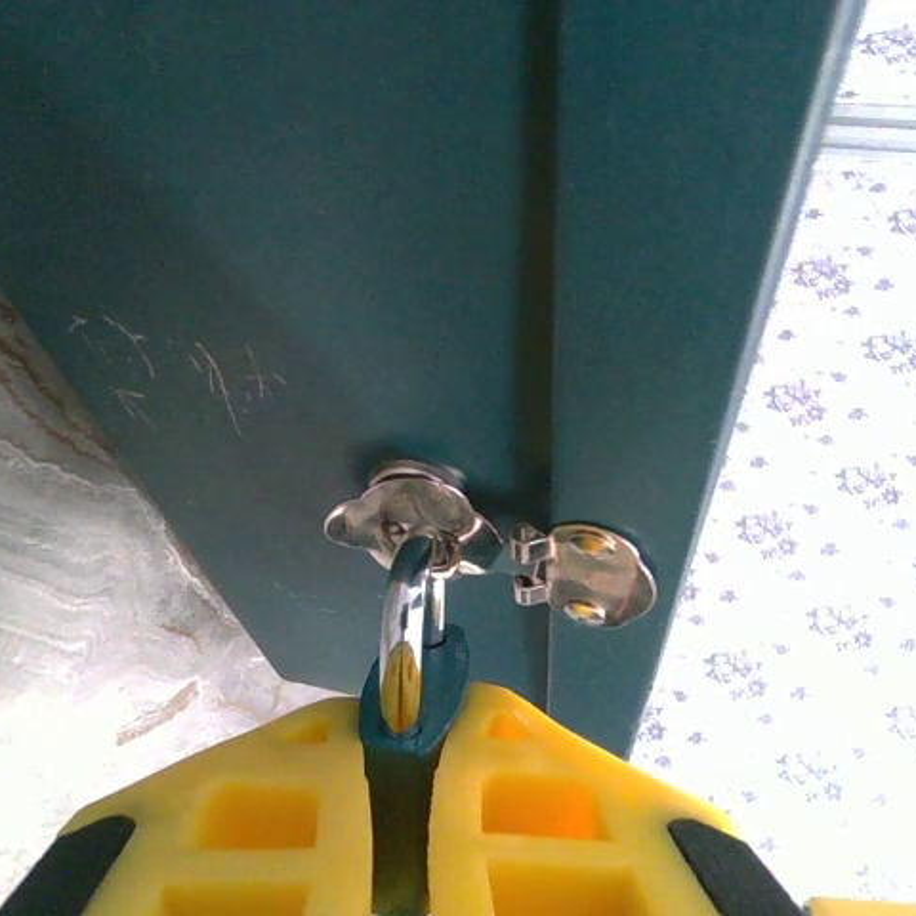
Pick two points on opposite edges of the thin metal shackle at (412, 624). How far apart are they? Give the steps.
Actual size: about 2.1 cm
Endpoints: (404, 734), (419, 534)
Size in pixels = sqrt((419 - 404)^2 + (734 - 534)^2) = 201 px
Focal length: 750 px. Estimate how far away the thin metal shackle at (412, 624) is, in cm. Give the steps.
Distance = focal length * actual size / size in pixels = 750 * 2.1 / 201 = 7.8 cm
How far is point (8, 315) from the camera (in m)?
0.099
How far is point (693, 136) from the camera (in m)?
0.044
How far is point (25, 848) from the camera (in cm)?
12.4
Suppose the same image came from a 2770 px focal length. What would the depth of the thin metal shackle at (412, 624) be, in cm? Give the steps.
Distance = focal length * actual size / size in pixels = 2770 * 2.1 / 201 = 28.9 cm
